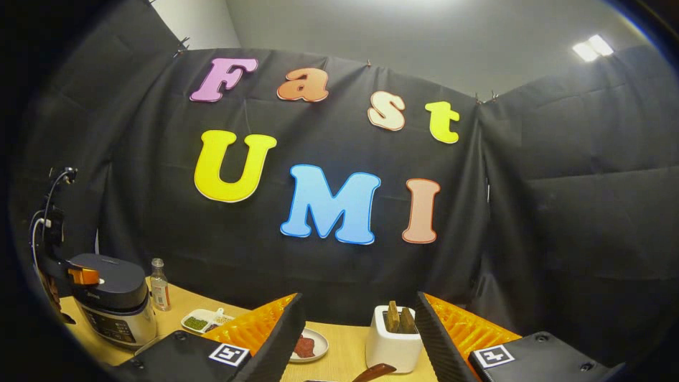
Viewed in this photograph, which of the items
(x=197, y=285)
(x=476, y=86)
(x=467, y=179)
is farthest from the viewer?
(x=476, y=86)

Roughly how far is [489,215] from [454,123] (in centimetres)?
57.1

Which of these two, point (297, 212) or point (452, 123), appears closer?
point (297, 212)

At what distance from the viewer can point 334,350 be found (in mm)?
503

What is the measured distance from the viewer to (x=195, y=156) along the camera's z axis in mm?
814

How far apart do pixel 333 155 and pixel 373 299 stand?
674 millimetres

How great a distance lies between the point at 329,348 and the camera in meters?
0.513

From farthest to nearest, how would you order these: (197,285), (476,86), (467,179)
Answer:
1. (476,86)
2. (467,179)
3. (197,285)

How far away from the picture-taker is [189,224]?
0.786m

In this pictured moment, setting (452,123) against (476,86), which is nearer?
(452,123)

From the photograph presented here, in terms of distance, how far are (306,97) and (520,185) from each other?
3.428 feet

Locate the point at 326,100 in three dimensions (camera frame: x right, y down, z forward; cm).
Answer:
(-6.6, -47.1, 98.2)

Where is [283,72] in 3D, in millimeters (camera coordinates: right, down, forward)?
(-286, -649, 954)

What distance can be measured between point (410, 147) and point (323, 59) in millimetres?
704

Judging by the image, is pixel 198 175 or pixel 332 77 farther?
pixel 332 77

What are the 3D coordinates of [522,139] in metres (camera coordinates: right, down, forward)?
(0.828, -0.283, 0.783)

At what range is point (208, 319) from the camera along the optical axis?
528 mm

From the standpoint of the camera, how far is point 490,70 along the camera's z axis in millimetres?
1650

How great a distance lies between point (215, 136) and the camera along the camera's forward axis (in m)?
0.832

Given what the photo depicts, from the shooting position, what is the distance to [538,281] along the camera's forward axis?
0.540 m

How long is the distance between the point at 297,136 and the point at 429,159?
0.591 meters

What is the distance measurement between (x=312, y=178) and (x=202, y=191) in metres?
0.461

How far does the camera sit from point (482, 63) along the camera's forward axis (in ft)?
5.529
